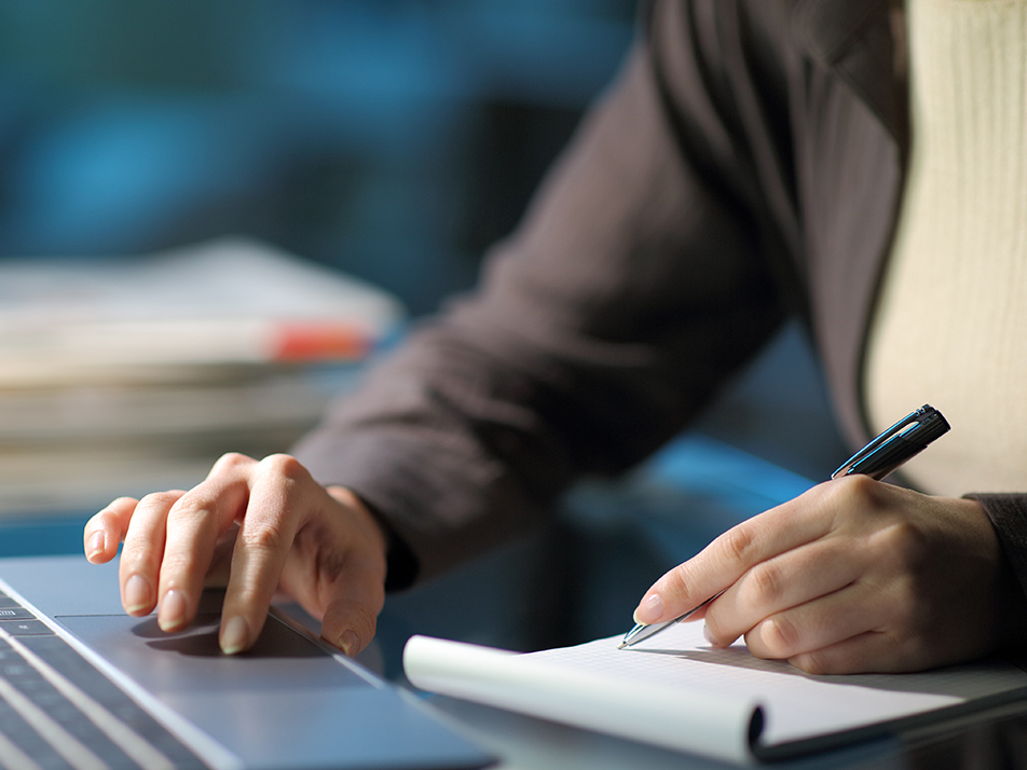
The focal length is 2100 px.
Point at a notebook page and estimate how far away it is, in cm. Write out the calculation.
Position in the image: (587, 693)
Endpoints: (404, 655), (748, 730)
Apparent size = √((748 − 404)² + (730 − 655)²) = 352 px
Physical size ≈ 11.0 cm
Distance = focal length × physical size / apparent size = 2100 × 11.0 / 352 = 65.6 cm
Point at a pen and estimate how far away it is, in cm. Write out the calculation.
Position in the image: (857, 465)
Endpoints: (618, 648), (939, 413)
Apparent size = √((939 − 618)² + (648 − 413)²) = 398 px
Physical size ≈ 14.4 cm
Distance = focal length × physical size / apparent size = 2100 × 14.4 / 398 = 76.0 cm
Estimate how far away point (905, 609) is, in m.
0.712
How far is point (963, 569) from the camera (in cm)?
73.0
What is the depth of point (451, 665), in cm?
68.1
